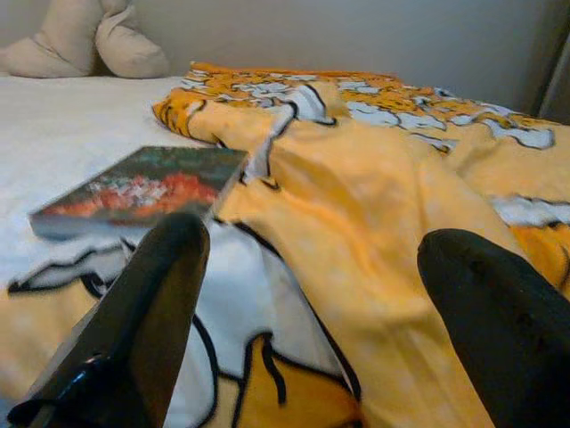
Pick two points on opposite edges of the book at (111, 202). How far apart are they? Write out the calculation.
Actual size ≈ 22.8 cm
Edge pixels: (34, 232), (242, 152)
Apparent size = √((242 − 34)² + (232 − 152)²) = 223 px
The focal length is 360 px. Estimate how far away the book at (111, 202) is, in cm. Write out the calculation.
Depth = focal length × actual size / apparent size = 360 × 22.8 / 223 = 36.8 cm
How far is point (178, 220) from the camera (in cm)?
9.3
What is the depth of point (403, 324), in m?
0.213
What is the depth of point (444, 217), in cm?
23.0
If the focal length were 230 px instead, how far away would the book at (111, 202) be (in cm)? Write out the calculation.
Depth = focal length × actual size / apparent size = 230 × 22.8 / 223 = 23.5 cm
